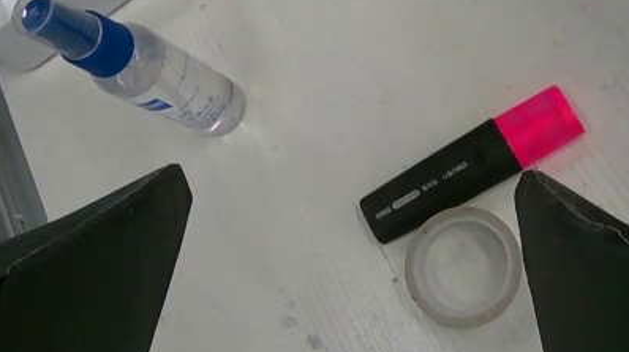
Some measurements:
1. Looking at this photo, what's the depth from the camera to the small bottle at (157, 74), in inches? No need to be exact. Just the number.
10
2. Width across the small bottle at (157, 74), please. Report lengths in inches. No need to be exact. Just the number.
1
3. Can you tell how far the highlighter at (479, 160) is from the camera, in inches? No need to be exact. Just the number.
11
